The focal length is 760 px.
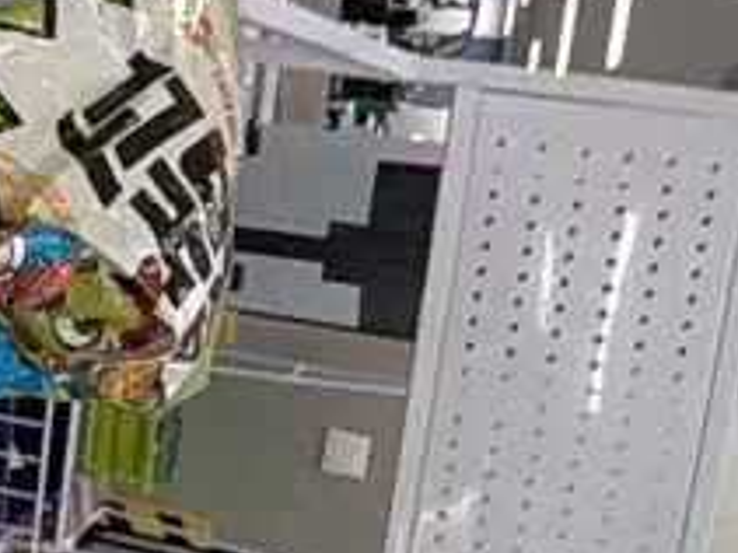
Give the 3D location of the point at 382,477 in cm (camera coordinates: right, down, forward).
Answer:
(3.1, 57.8, 222.7)

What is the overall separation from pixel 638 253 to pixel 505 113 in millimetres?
117

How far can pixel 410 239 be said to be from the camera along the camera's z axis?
142.5cm

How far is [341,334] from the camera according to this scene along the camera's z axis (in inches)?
88.22

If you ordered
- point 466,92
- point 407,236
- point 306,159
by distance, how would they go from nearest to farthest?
point 466,92
point 407,236
point 306,159

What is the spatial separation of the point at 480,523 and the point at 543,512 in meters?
0.04

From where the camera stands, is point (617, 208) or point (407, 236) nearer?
point (617, 208)

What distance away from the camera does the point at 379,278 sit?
56.64 inches

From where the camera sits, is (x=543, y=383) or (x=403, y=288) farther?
(x=403, y=288)

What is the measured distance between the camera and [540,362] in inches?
19.57

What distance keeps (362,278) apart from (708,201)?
0.96 metres

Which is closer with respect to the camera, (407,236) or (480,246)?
(480,246)

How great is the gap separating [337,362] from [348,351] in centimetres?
4.4

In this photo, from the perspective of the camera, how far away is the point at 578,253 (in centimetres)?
49.1

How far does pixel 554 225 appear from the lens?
489 millimetres

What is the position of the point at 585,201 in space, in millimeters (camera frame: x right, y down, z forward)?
(130, -46, 488)

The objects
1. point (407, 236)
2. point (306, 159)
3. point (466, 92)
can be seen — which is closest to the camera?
point (466, 92)

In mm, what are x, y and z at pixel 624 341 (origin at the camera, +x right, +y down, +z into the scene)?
(154, 39, 495)

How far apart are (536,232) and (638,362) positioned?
0.10 meters

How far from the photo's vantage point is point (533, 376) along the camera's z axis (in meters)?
0.50

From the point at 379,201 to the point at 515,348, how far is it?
1.00 meters

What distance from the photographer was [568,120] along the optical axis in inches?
19.07

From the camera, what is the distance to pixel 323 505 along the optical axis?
224.6cm
